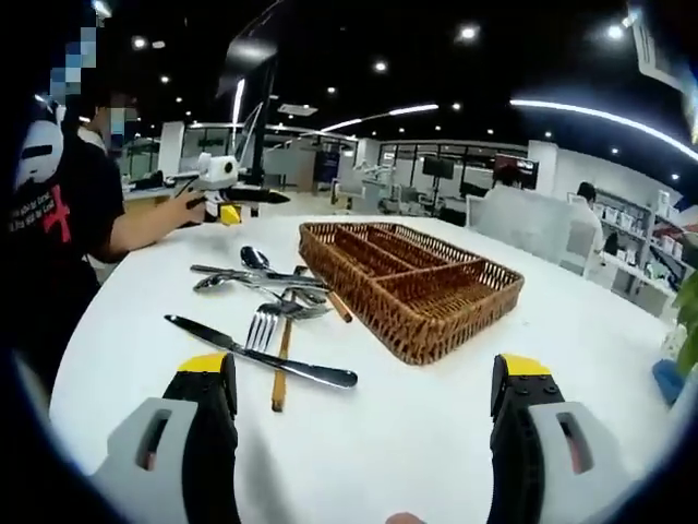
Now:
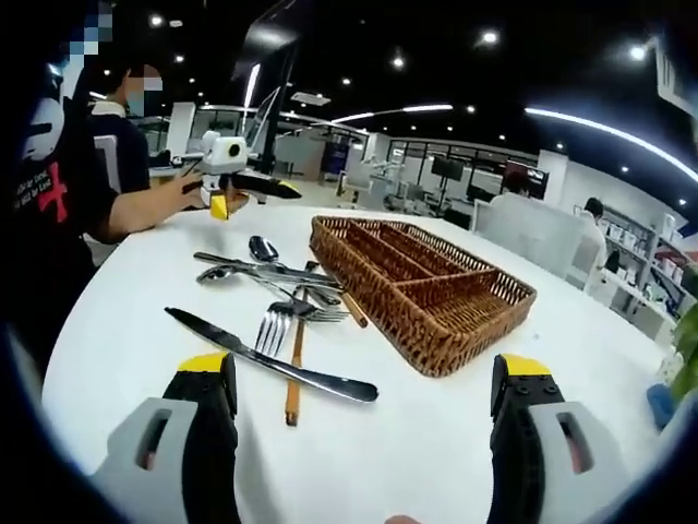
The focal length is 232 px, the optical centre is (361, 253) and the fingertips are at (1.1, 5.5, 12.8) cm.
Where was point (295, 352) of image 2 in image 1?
[283, 346]
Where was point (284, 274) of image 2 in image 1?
[273, 279]
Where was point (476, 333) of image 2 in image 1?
[452, 319]
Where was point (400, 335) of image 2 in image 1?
[382, 327]
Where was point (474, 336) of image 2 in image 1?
[451, 322]
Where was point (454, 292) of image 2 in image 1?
[439, 284]
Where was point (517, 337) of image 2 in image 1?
[506, 325]
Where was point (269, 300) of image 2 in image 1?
[259, 302]
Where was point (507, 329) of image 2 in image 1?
[494, 316]
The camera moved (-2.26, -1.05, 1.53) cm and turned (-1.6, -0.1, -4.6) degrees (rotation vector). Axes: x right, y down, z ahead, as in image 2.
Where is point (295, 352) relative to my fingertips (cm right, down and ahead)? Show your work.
Same point in image 1: (283, 346)
Lens distortion: small
Without the rotation = (283, 346) rotated by (1.6, 0.1, 4.6) degrees = (277, 332)
Parallax in y = 332 − 352 = -20 px
Pixels from centre = 332 − 253 = 79 px
Depth = (focal length × move down − pixels from centre × move ahead) ÷ parallax = (232 × (-1.05) − 79 × 1.53) ÷ (-20) = (-243.6 − 120.87) ÷ (-20) = -364.47 ÷ (-20) = 18.2 cm
Right of the camera ≈ -5.7 cm
Down from the camera ≈ 8.6 cm
From the fingertips = (right, down, depth) − fingertips = (-5.7, 8.6, 18.2) − (1.1, 5.5, 12.8) = (-6.8, 3.1, 5.4) cm
Between the fingers? no
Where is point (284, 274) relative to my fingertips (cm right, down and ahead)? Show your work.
Same point in image 1: (273, 279)
Lens distortion: too large to triangulate
Depth ≈ 29.2 cm
Right of the camera ≈ -10.2 cm
Down from the camera ≈ 2.8 cm
From the fingertips = (right, down, depth) − fingertips = (-10.2, 2.8, 29.2) − (1.1, 5.5, 12.8) = (-11.3, -2.7, 16.4) cm
Between the fingers? no
